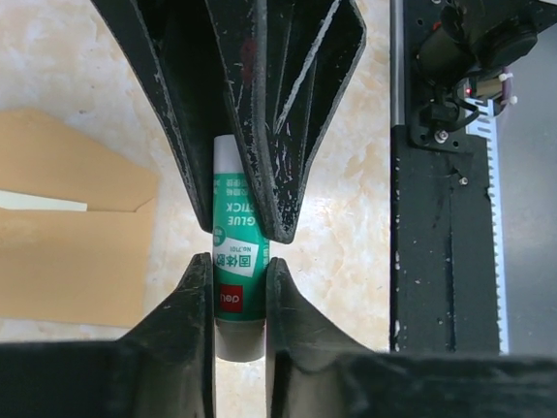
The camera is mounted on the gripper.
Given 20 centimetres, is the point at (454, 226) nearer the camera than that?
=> Nope.
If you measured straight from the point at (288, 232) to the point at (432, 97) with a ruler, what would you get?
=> 39.3 centimetres.
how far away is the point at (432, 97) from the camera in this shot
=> 47.1 centimetres.
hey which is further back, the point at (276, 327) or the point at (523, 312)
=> The point at (523, 312).
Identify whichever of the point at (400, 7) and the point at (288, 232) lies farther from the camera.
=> The point at (400, 7).
